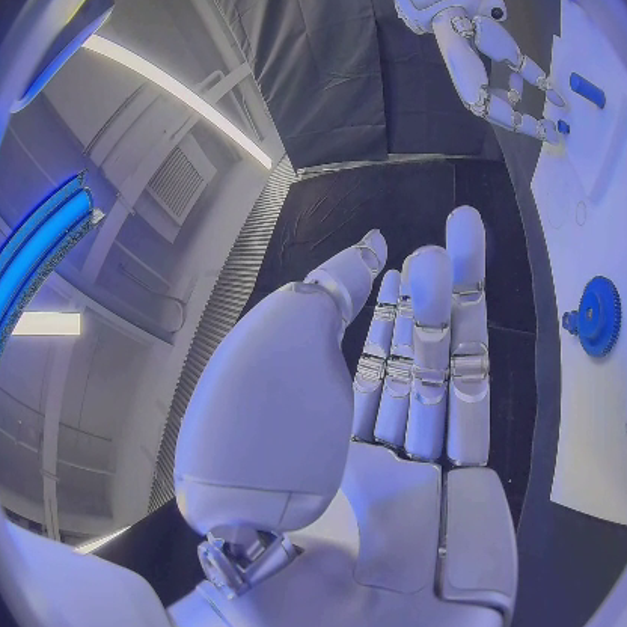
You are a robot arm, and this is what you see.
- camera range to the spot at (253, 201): 1.391 meters
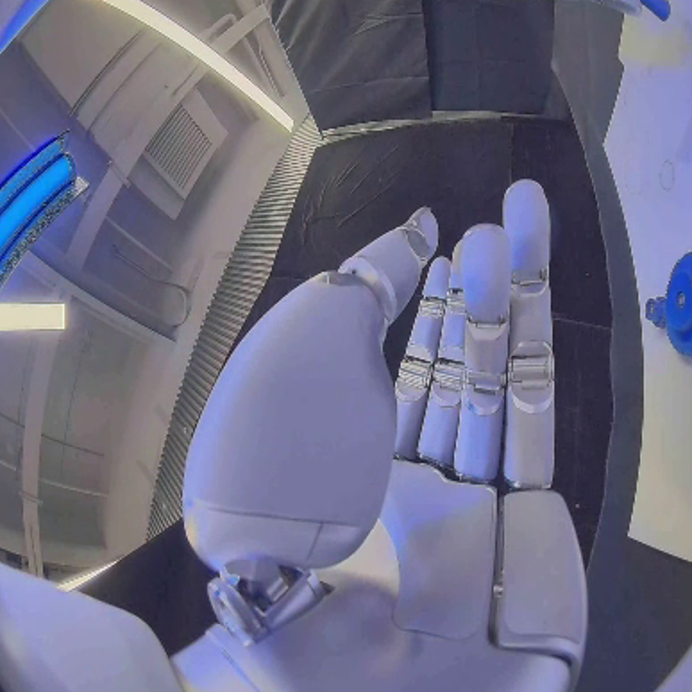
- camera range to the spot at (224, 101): 1.297 meters
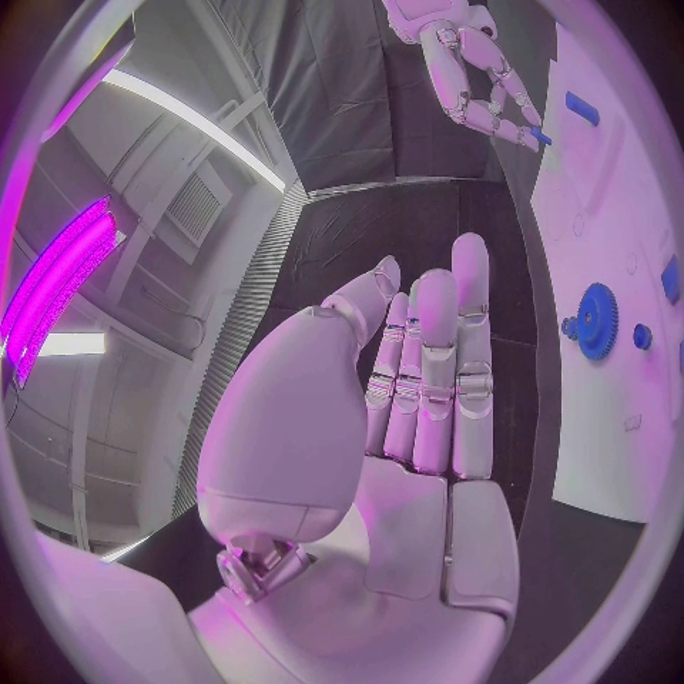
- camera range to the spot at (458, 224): 0.765 meters
